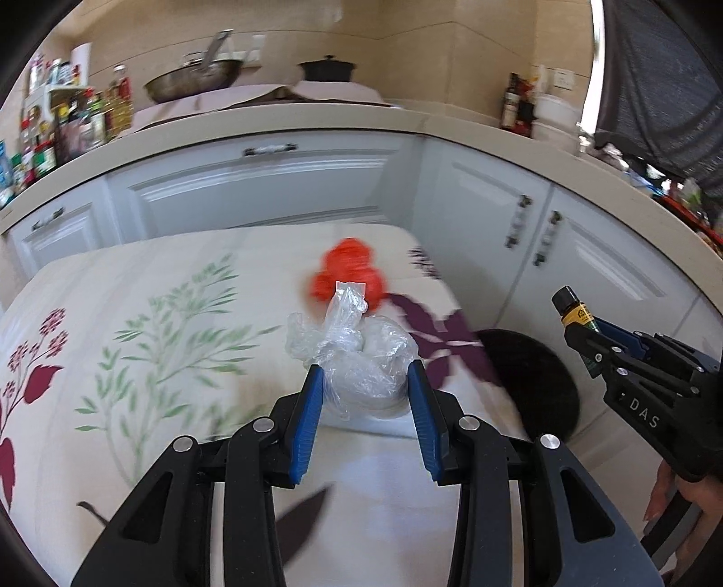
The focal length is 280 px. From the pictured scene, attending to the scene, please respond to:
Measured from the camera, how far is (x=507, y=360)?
517mm

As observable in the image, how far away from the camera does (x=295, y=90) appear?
47.6 centimetres

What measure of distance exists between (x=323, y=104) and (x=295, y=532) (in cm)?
66.3

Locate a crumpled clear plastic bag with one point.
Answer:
[357,357]

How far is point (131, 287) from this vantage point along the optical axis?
0.792 ft

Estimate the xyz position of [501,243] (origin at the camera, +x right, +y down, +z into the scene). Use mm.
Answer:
(297, -130, 543)

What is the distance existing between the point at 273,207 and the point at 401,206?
370 millimetres

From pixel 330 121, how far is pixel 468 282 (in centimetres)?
51.0

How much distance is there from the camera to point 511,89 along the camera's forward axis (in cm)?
60.1

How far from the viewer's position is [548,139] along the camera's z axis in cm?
62.8

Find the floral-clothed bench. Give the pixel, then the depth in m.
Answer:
[136, 316], 0.209 m

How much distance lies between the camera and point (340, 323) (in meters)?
0.128

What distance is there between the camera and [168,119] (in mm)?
371

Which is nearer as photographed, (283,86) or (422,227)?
(283,86)

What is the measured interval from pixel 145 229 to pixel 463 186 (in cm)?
75.7

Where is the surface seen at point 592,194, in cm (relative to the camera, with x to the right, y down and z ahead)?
(36.2, -17.3, 30.5)

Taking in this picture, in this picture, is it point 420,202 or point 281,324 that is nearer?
point 281,324

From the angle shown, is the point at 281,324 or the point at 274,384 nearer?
the point at 274,384

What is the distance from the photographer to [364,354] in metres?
0.123
